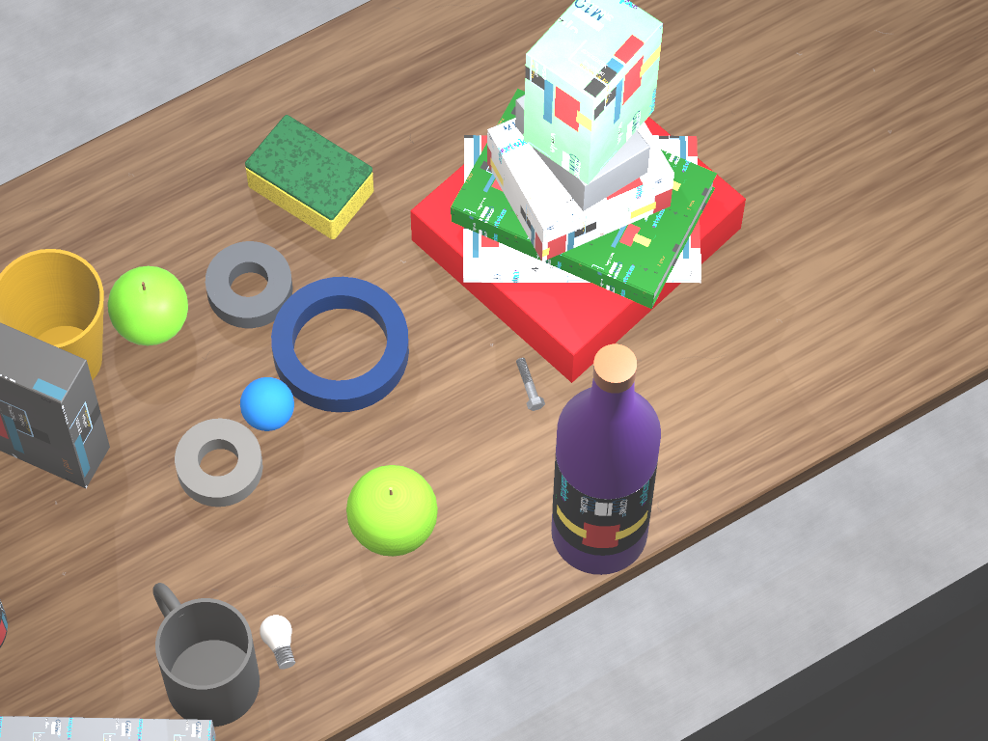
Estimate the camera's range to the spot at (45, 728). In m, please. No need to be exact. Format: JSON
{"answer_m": 2.3}
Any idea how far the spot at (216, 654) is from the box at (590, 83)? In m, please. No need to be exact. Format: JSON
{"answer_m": 0.5}
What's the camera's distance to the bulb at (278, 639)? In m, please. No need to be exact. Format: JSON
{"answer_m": 2.3}
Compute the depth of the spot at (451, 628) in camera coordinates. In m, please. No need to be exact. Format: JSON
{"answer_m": 2.3}
